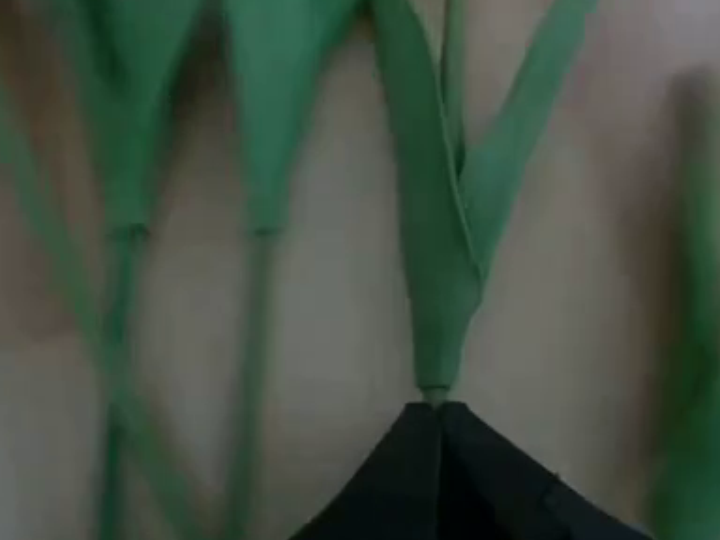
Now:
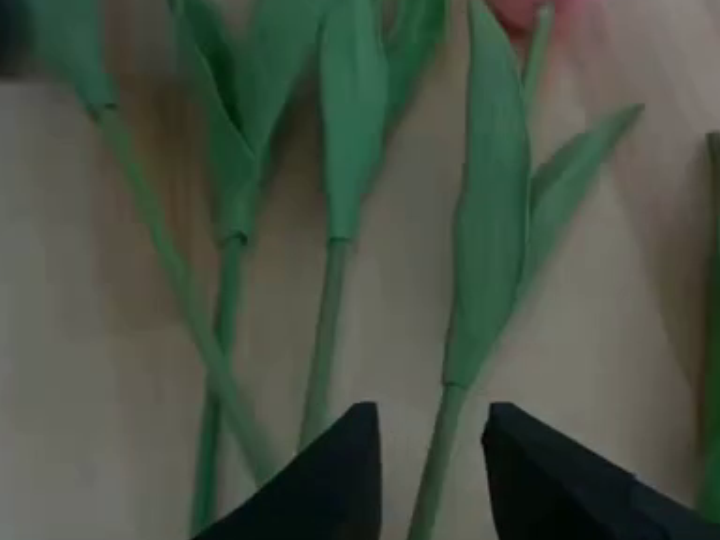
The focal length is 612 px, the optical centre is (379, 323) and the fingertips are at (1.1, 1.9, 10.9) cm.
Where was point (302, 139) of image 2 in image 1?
[212, 85]
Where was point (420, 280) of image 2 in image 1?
[359, 267]
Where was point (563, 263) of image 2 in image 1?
[518, 235]
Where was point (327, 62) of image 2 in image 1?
out of view
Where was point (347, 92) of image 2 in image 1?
[257, 44]
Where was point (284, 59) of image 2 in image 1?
out of view
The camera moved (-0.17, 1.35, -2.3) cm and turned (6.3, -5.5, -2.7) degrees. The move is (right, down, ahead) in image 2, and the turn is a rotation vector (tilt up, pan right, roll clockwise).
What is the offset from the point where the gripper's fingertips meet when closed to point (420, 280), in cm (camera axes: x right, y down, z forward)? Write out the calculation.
Same point in image 1: (359, 267)
Lens distortion: small
Corrected for the turn = (359, 267) rotated by (-6.3, 5.5, 2.7) degrees = (419, 335)
Shift in y = 335 − 280 = 55 px
Pixels from centre = 335 − 323 = 12 px
Depth = (focal length × move down − pixels from centre × move ahead) ÷ shift = (612 × 1.35 − 12 × (-2.3)) ÷ 55 = (826.2 − (-27.6)) ÷ 55 = 853.8 ÷ 55 = 15.5 cm
Right of the camera = (x − centre x) × depth ÷ focal length = (420 − 379) × 15.5 ÷ 612 = 1.0 cm
Down from the camera = (y − centre y) × depth ÷ focal length = (280 − 323) × 15.5 ÷ 612 = -1.1 cm
Offset = (right, down, depth) − fingertips = (1.0, -1.1, 15.5) − (1.1, 1.9, 10.9) = (-0.1, -3.0, 4.6) cm
Between the fingers? no
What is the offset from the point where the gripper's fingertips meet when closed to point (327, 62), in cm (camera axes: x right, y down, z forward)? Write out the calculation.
Same point in image 1: out of view, so can't triangulate
Depth ≈ 15.2 cm
Right of the camera = (x − centre x) × depth ÷ focal length = (327 − 379) × 15.2 ÷ 612 = -1.3 cm
Down from the camera = (y − centre y) × depth ÷ focal length = (62 − 323) × 15.2 ÷ 612 = -6.5 cm
Offset = (right, down, depth) − fingertips = (-1.3, -6.5, 15.2) − (1.1, 1.9, 10.9) = (-2.4, -8.4, 4.3) cm
Between the fingers? no
